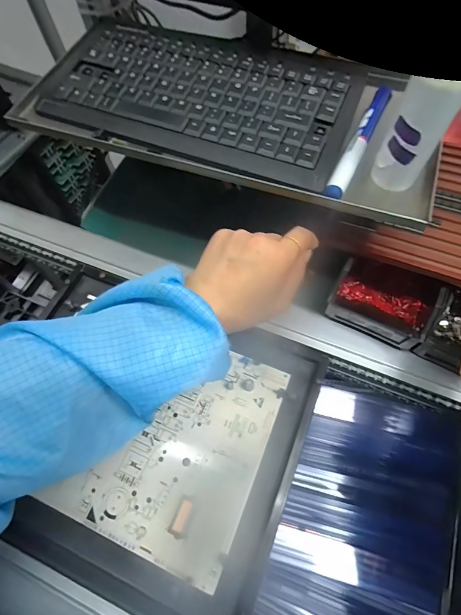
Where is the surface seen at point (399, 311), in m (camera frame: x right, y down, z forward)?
(0.194, 0.005, 0.389)

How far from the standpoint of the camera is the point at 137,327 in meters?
0.24

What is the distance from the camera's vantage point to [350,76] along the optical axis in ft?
1.08

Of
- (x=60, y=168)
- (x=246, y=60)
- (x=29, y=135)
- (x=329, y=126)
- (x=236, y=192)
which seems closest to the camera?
(x=329, y=126)

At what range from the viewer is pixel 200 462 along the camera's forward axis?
343 mm

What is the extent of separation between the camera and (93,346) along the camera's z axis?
0.23 m

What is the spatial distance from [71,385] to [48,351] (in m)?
0.03

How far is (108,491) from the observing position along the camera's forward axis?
0.33 m

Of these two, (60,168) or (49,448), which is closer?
(49,448)

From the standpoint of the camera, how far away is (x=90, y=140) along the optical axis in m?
0.33

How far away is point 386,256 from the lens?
35.9 cm

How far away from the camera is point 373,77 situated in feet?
1.09

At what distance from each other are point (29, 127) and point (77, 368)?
264 mm

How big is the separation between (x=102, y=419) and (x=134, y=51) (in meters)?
0.37

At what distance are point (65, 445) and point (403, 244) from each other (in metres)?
0.36

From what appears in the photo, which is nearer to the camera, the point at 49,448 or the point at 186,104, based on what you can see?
the point at 49,448

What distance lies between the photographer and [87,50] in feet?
1.20

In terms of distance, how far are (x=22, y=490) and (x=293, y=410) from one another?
0.24 meters

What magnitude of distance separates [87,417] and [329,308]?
0.874ft

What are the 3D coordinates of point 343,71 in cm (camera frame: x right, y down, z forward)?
(11.1, -23.1, 33.3)

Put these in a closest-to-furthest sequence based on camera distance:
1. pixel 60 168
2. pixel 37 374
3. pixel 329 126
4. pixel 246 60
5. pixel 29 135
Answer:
pixel 37 374 → pixel 329 126 → pixel 246 60 → pixel 29 135 → pixel 60 168

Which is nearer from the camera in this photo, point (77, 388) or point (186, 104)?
point (77, 388)

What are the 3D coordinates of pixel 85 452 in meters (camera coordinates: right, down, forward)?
(-0.114, 0.114, 0.267)
